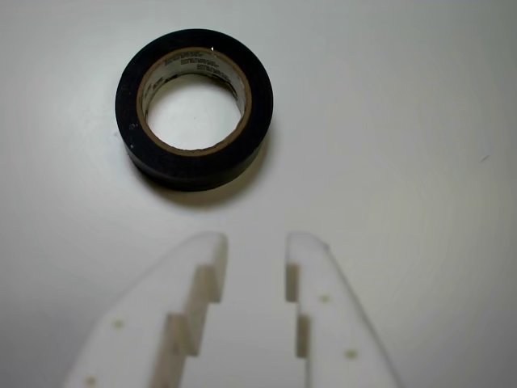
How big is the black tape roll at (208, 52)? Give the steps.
Real size ≈ 14.6 cm
Edge pixels: (157, 181), (226, 36)
Apparent size = √((226 − 157)² + (181 − 36)²) = 161 px
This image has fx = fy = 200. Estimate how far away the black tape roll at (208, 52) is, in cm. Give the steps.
Distance from the camera = focal length × real size ÷ apparent size = 200 × 14.6 ÷ 161 = 18.1 cm
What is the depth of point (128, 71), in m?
0.173
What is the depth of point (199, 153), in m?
0.167
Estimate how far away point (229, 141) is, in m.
0.169
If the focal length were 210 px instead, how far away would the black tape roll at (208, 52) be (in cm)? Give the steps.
Distance from the camera = focal length × real size ÷ apparent size = 210 × 14.6 ÷ 161 = 19.0 cm
